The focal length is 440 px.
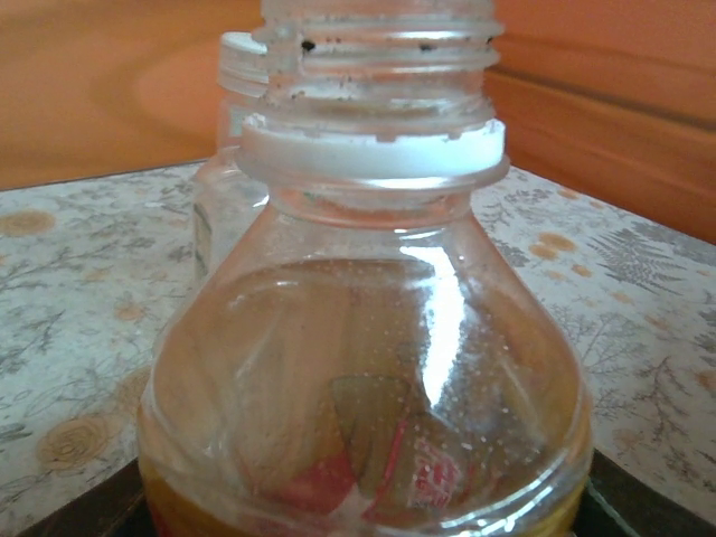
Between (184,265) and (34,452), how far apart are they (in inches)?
6.00

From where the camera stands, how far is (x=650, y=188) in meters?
0.592

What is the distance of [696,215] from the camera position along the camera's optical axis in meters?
0.567

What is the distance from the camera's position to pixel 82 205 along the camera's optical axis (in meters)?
0.358

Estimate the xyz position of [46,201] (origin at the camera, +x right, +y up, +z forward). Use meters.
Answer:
(-0.255, 0.053, 0.353)

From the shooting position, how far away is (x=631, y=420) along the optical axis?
0.848 feet

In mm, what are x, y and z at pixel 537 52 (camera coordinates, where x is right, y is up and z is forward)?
(267, 321, 645)

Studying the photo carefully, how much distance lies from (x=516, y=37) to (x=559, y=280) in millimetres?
455

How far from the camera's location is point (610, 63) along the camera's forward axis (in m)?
0.587

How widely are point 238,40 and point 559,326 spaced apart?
287mm

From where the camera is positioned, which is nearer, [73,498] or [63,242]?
[73,498]

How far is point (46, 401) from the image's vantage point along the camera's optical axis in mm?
203

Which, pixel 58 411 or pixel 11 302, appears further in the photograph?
pixel 11 302

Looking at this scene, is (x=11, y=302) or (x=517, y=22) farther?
(x=517, y=22)

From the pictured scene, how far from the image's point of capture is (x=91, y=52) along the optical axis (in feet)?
1.299

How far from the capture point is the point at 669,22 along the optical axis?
536mm

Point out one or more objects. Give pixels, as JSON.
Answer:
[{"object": "amber bottle", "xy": [369, 369]}]

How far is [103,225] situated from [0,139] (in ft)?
0.469
